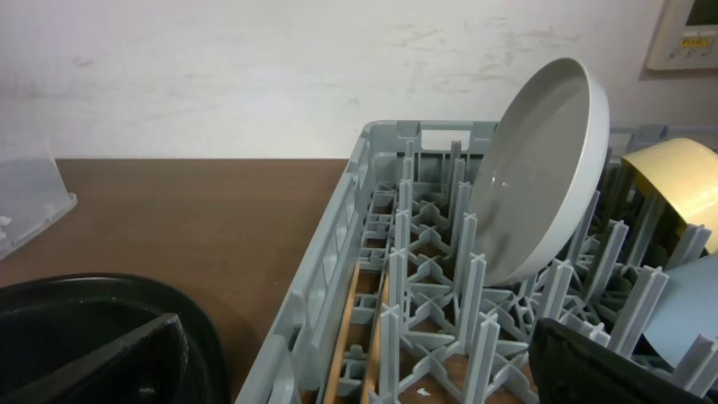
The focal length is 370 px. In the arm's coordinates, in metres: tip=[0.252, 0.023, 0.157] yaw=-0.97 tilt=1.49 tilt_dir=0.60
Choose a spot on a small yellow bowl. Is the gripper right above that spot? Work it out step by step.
Small yellow bowl: pixel (677, 164)
Spot straight below the gripper: below the image
Error right in the image ≈ 0.259 m
Error up in the image ≈ 0.208 m
Image right, in the arm's axes = (cos(yaw), sin(yaw)) = (cos(-0.97), sin(-0.97)) = (0.565, -0.825)
Image up, in the arm's axes = (-sin(yaw), cos(yaw)) = (0.825, 0.565)
Move = error right × image right + error up × image up = 0.259 × (0.565, -0.825) + 0.208 × (0.825, 0.565) = (0.318, -0.096) m
Target = tip + move = (0.252, 0.023) + (0.318, -0.096) = (0.570, -0.073) m
Length of the move = √(0.318² + (-0.096)²) = 0.332 m
Lined up (within 0.02 m)? 0.332 ≥ 0.02, so no
